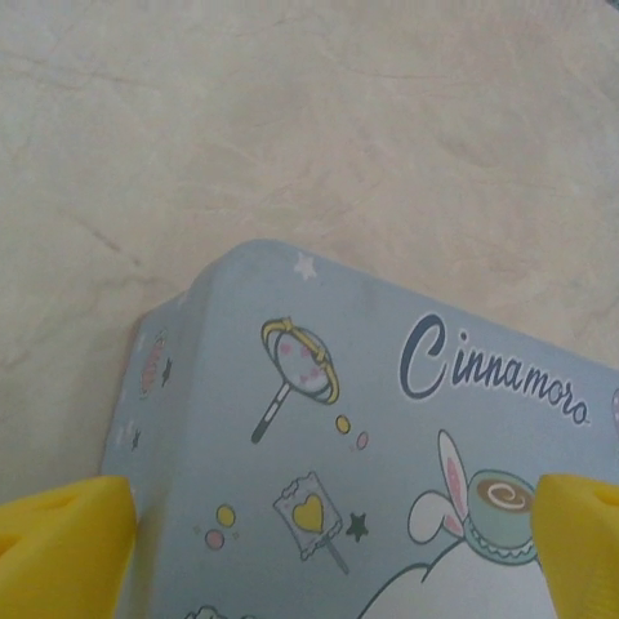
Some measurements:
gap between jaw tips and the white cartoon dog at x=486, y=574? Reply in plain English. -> From the end effector fingertips to the white cartoon dog at x=486, y=574 it is 59 mm.
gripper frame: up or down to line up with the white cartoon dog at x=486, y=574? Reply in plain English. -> To aim directly at the white cartoon dog at x=486, y=574, the end effector must shift, in its own frame, down.
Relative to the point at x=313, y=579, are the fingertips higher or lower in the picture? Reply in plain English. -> The fingertips are higher in the picture.
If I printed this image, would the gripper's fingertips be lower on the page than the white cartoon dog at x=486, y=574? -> No.
